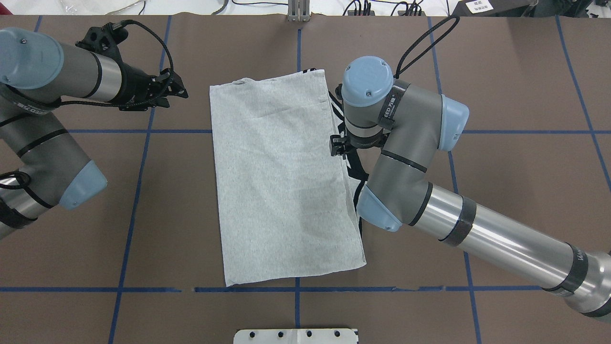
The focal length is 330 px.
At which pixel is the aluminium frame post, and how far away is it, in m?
(298, 10), 0.993 m
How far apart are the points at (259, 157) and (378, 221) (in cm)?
44.5
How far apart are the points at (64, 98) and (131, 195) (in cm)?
36.9
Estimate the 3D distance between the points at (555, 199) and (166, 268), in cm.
96.5
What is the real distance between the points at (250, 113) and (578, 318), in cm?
91.4
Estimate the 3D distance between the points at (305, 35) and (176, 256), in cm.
72.0
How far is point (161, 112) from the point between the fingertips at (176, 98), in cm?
20.5
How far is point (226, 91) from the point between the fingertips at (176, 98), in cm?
20.7
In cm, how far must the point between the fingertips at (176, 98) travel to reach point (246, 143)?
21.1
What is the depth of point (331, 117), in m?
0.90
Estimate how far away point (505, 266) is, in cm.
49.2
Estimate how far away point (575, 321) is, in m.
0.74
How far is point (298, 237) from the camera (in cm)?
78.9
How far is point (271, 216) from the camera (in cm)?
80.8
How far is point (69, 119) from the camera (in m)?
0.90
